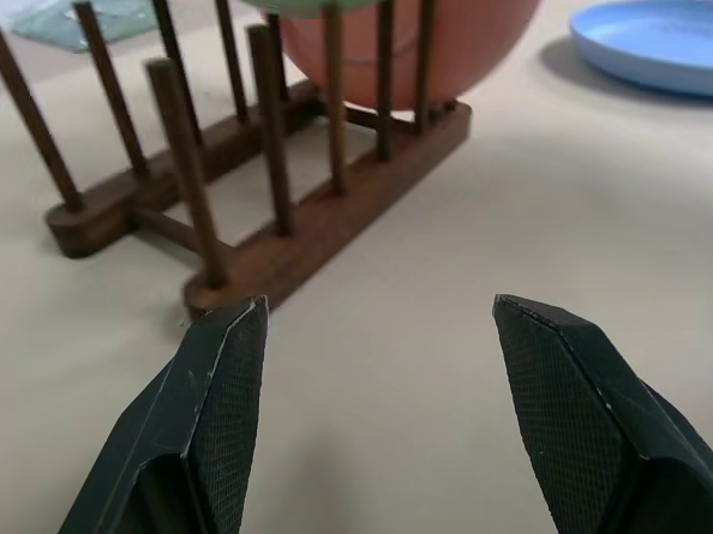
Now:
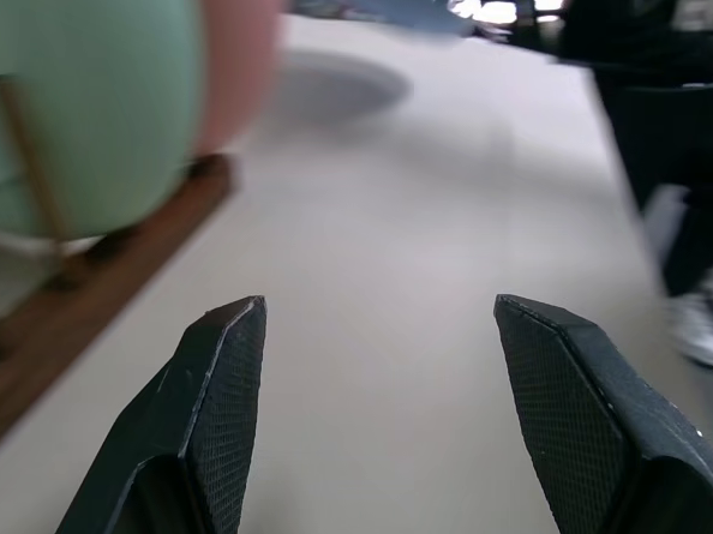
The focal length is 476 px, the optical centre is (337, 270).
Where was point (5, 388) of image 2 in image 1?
[294, 257]
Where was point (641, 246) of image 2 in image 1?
out of view
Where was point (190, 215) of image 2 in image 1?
[429, 152]
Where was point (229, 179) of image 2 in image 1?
[463, 127]
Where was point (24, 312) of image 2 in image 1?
[303, 208]
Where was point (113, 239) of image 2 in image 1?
[368, 163]
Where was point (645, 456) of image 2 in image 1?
on the gripper
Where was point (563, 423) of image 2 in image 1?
on the gripper
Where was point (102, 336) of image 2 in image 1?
[353, 241]
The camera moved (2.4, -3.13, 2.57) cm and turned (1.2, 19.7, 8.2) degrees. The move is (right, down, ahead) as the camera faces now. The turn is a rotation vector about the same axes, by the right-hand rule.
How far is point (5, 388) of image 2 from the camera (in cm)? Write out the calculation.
In image 1: (294, 257)
Lens distortion: small
Without the rotation = (294, 257) rotated by (-1.2, -19.7, -8.2) degrees = (116, 286)
Disparity in x = 116 - 5 = 111 px
Pixels from centre = 116 - 337 = -221 px
Depth = (focal length * move right - pixels from centre * move ahead) / disparity = (476 * 2.4 - (-221) * 2.57) / 111 = (1142.4 - (-567.97)) / 111 = 1710.37 / 111 = 15.4 cm
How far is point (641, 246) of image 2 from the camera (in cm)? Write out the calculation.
In image 1: out of view, so can't triangulate
Depth by eye ~ 27.9 cm
